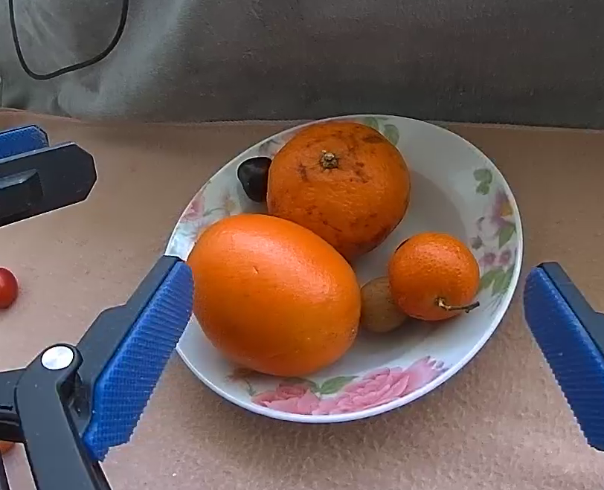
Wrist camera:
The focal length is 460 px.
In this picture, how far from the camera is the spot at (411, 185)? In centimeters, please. Roughly 24.2 centimeters
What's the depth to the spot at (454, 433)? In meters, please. Roughly 0.174 meters
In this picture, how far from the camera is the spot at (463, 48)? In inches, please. Roughly 8.4 inches
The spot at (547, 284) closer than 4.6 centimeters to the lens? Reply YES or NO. NO
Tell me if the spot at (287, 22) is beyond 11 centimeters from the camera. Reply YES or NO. YES
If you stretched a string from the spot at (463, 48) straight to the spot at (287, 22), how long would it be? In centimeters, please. Roughly 9.8 centimeters
